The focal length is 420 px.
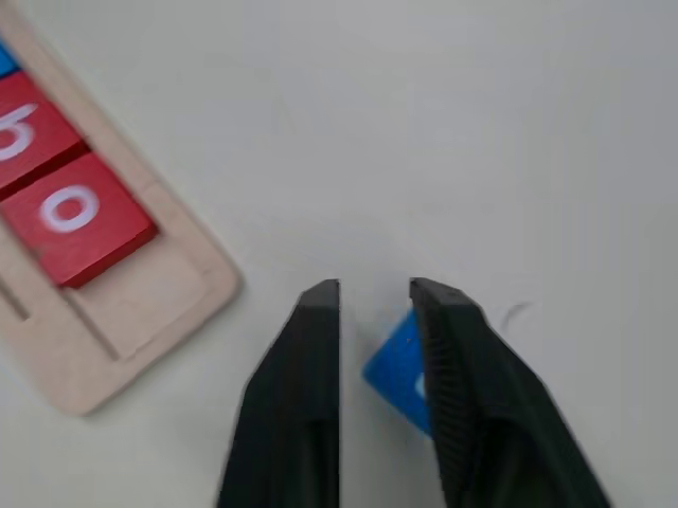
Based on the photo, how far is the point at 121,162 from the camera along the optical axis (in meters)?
0.140

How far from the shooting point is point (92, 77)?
0.148 m

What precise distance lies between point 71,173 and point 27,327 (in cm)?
4.8

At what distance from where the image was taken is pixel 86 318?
12.6 cm

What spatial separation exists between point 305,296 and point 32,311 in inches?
3.63

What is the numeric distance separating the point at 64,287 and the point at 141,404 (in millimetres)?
43

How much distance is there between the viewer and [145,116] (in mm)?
148

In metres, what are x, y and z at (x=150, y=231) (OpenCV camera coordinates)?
(-0.058, -0.007, 0.132)

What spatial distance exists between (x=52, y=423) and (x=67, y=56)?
0.402 feet

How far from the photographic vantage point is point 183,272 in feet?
0.442

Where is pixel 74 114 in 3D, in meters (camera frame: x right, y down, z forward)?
(-0.088, -0.047, 0.141)

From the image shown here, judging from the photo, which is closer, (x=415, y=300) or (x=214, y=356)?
(x=415, y=300)

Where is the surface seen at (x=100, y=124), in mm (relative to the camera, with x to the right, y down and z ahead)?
(-80, -44, 141)

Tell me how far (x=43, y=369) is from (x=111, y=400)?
0.070 feet

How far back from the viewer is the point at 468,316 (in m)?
0.077

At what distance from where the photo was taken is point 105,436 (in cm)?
12.1

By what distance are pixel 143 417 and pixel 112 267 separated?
0.047 m

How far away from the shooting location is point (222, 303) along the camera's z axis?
0.134 meters

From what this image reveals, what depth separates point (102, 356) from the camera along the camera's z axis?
0.124 m

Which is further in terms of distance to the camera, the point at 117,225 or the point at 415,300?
the point at 117,225

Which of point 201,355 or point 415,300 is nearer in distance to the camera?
point 415,300
